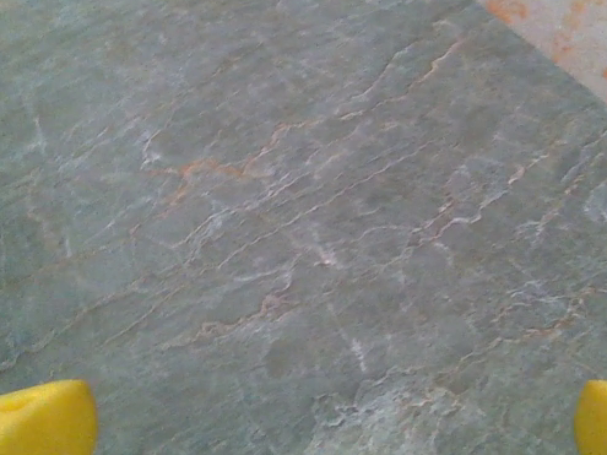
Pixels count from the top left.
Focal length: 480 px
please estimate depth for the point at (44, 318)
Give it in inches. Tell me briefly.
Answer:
Around 7.2 inches.
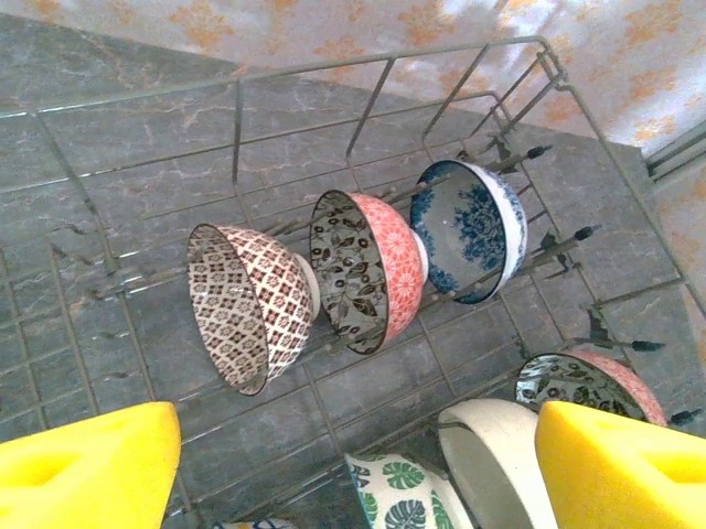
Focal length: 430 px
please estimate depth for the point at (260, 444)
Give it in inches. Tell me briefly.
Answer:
Around 13.5 inches.
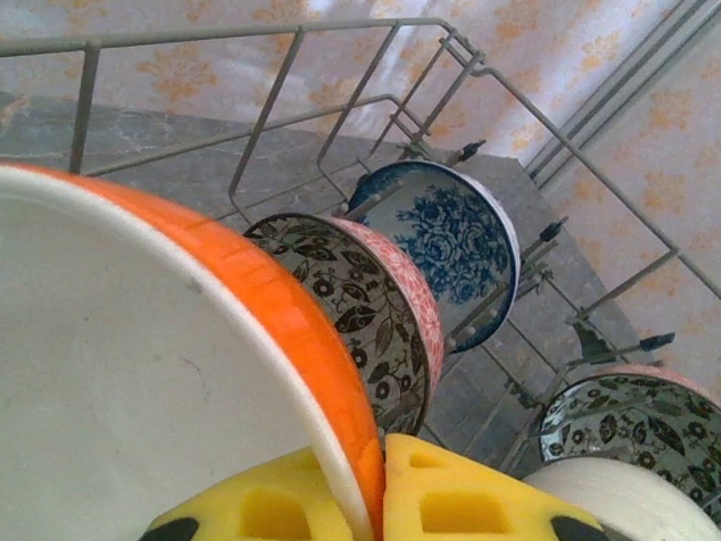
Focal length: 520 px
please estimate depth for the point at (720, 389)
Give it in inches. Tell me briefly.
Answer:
Around 21.9 inches.
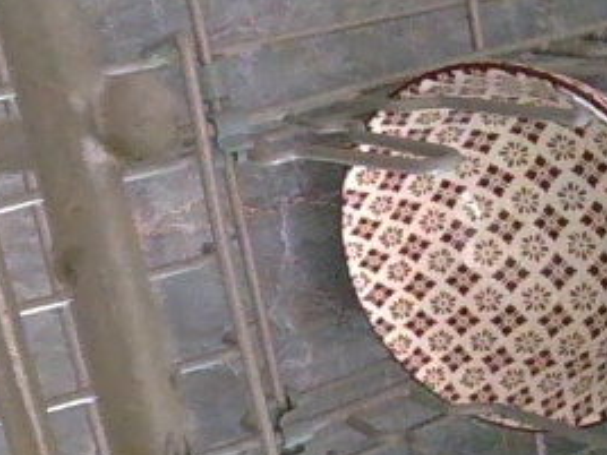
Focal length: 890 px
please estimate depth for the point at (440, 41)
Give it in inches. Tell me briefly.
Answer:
Around 14.7 inches.
